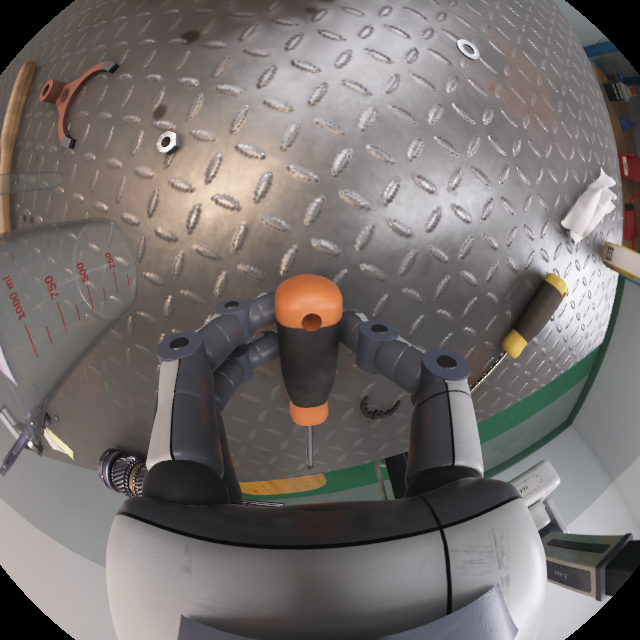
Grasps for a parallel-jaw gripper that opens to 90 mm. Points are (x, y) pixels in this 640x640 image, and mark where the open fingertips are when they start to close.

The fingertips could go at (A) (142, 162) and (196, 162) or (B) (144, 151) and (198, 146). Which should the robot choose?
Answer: B

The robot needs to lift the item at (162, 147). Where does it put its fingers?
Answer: [[159, 166], [183, 120]]

